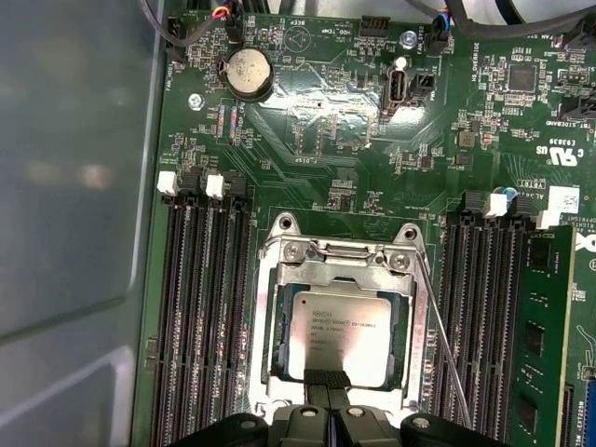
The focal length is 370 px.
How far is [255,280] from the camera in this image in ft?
0.54

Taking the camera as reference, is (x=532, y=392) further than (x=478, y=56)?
No

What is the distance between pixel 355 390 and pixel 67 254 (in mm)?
119

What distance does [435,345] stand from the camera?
0.16 meters

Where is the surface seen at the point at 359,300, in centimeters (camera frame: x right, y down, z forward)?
(2.7, 3.0, 15.7)

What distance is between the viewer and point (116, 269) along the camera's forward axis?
0.491ft

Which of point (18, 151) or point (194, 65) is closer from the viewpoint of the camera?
point (18, 151)

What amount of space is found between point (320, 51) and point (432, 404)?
0.17m

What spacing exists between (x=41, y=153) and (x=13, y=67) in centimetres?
2.3

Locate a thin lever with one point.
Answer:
(451, 360)

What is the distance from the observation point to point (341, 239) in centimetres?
16.2

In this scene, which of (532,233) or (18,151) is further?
(532,233)

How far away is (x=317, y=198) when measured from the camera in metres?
0.17

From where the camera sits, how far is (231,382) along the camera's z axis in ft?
0.55

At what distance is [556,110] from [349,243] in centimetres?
11.0

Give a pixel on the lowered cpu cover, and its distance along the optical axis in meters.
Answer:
[277,325], 0.166 meters

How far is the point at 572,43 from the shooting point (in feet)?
0.52

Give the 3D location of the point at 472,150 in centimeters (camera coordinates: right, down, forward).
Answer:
(7.9, -3.5, 16.4)

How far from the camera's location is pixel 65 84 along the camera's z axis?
111 millimetres
